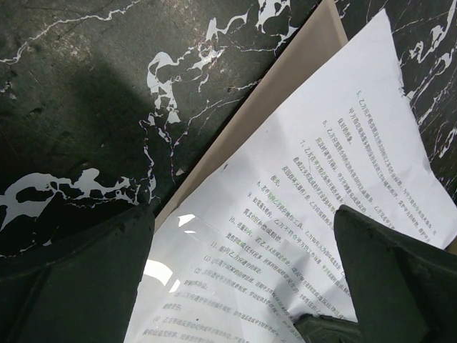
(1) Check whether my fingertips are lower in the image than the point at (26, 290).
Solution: no
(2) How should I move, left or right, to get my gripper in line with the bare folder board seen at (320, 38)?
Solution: right
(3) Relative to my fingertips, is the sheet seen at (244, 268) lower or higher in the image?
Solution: lower
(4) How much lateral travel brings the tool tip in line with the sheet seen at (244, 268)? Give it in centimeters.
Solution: right by 0.1 cm
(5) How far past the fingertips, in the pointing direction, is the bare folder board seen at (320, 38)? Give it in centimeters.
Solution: approximately 9.6 cm
